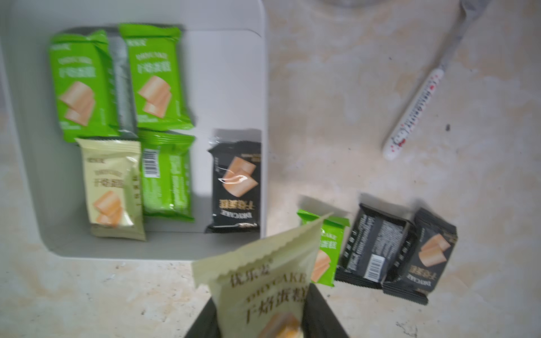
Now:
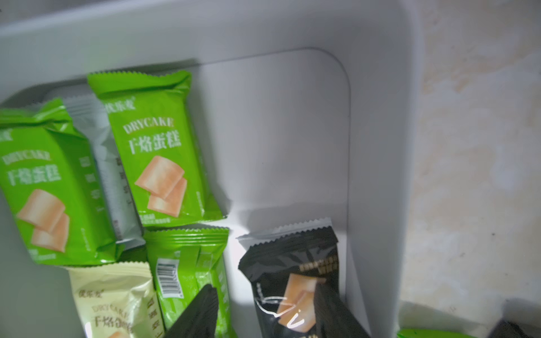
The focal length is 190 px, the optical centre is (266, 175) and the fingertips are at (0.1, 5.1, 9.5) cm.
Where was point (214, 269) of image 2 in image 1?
[182, 157]
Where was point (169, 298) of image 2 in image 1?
[149, 178]
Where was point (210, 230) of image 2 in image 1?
[182, 136]
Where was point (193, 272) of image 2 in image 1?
[168, 156]
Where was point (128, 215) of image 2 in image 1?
[129, 114]
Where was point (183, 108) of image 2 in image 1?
[174, 49]
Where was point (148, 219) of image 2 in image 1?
[142, 118]
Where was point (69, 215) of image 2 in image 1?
[95, 100]
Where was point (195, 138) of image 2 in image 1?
[179, 70]
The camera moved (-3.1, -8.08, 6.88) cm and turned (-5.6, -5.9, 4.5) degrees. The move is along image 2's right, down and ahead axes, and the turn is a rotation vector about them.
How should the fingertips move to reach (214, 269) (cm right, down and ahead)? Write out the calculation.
Match in image 1: (182, 157)
Lens distortion: small
Without the rotation = (182, 157) rotated by (5.6, 5.9, -4.5) degrees = (202, 145)
Shift in y = 145 - 269 = -124 px
Pixels from centre = 145 - 175 = -30 px
Depth = (focal length * move down - pixels from centre * move ahead) / shift = (190 * (-8.08) - (-30) * 6.88) / (-124) = (-1535.2 - (-206.4)) / (-124) = -1328.8 / (-124) = 10.7 cm
Right of the camera ~ -2.9 cm
Down from the camera ~ 5.0 cm
From the fingertips = (right, down, depth) - fingertips = (-2.9, 5.0, 10.7) - (0.1, 5.1, 9.5) = (-3.0, -0.1, 1.2) cm
Would the fingertips close on that exact spot? maybe
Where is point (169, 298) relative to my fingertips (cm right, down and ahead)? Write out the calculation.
Match in image 1: (149, 178)
Lens distortion: small
Without the rotation = (149, 178) rotated by (5.6, 5.9, -4.5) degrees = (174, 168)
Shift in y = 168 - 298 = -130 px
Pixels from centre = 168 - 175 = -7 px
Depth = (focal length * move down - pixels from centre * move ahead) / shift = (190 * (-8.08) - (-7) * 6.88) / (-130) = (-1535.2 - (-48.16)) / (-130) = -1487.04 / (-130) = 11.4 cm
Right of the camera ~ -5.8 cm
Down from the camera ~ 6.9 cm
From the fingertips = (right, down, depth) - fingertips = (-5.8, 6.9, 11.4) - (0.1, 5.1, 9.5) = (-5.9, 1.8, 1.9) cm
Would the fingertips close on that exact spot? no
